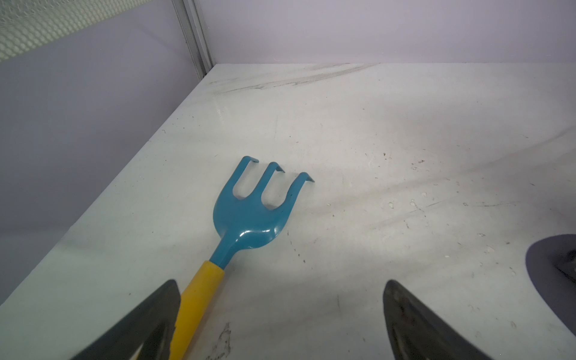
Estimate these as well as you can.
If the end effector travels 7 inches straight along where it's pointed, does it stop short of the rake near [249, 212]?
no

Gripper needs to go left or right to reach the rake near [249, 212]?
left

